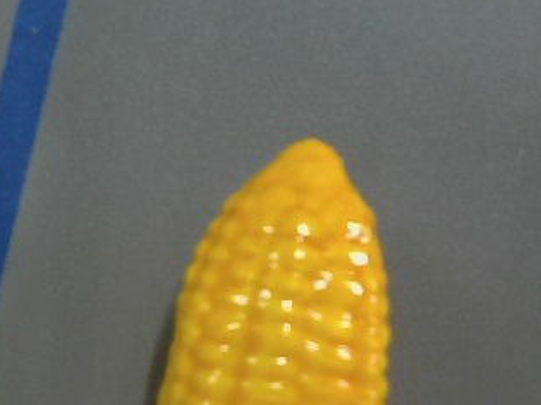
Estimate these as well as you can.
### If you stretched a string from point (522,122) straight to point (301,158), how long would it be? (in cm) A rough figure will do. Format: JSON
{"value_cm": 5}

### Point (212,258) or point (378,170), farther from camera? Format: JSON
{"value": "point (378,170)"}

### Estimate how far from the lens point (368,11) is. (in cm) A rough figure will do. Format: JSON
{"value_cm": 17}

